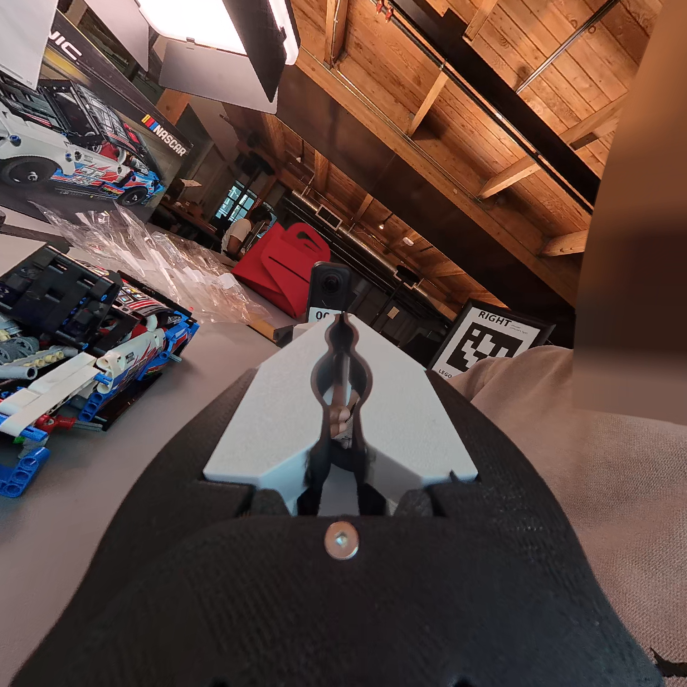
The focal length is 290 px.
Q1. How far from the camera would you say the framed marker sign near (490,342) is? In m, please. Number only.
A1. 0.824

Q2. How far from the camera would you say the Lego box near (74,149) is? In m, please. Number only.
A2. 0.442

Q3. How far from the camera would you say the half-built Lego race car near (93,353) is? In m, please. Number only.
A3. 0.193

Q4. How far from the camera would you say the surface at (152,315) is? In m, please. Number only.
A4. 0.254

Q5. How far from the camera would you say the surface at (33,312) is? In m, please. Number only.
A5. 0.173

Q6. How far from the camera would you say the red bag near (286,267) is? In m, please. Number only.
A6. 1.037

